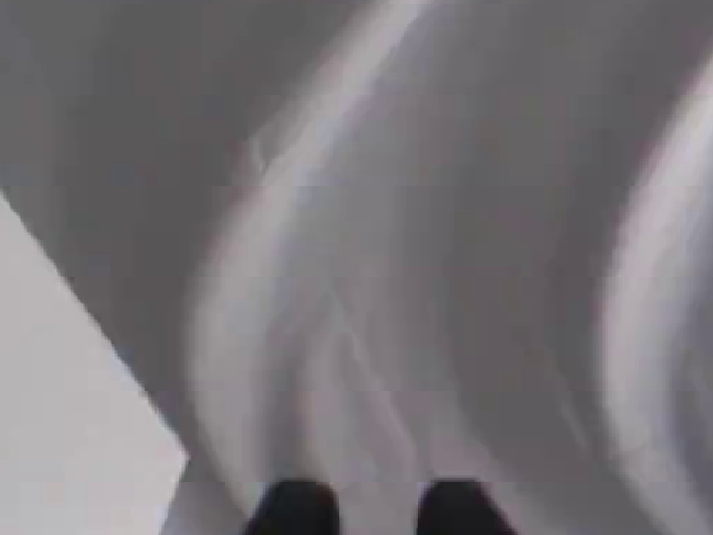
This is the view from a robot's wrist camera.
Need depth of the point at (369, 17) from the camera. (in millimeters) 1139 millimeters
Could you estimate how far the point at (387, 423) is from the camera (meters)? 1.253 meters
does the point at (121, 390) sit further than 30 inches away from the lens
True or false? false
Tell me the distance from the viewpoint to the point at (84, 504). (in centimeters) 43.0 centimeters
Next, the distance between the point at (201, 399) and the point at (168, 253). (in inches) 6.2 inches
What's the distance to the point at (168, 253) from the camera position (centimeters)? 126.0 centimeters
